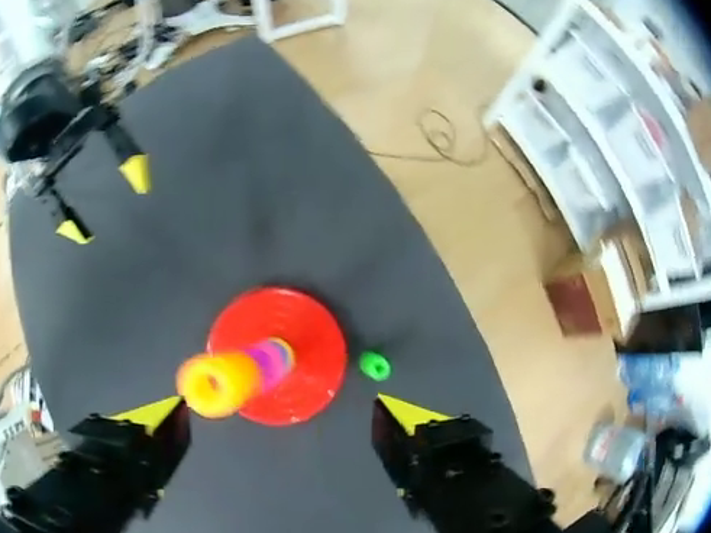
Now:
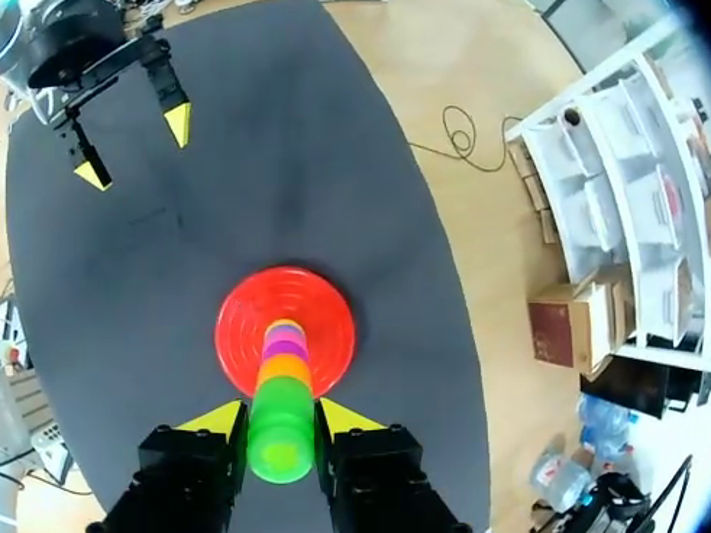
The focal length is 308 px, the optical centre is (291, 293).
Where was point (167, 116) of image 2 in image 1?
[122, 169]
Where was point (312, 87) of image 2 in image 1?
[264, 116]
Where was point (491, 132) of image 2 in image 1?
[468, 125]
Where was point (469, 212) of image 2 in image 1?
[464, 209]
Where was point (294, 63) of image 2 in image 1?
[245, 97]
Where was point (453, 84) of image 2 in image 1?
[421, 87]
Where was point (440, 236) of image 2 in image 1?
[415, 228]
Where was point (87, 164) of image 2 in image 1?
[69, 222]
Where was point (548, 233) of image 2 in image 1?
[547, 210]
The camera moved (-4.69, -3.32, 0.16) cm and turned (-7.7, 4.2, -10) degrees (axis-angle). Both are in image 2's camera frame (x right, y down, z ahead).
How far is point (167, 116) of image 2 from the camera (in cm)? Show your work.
In image 1: (122, 169)
Lens distortion: too large to triangulate
Estimated depth: about 21.4 cm
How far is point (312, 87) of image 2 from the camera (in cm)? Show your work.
In image 1: (264, 116)
Lens distortion: too large to triangulate
Estimated depth: about 36.6 cm
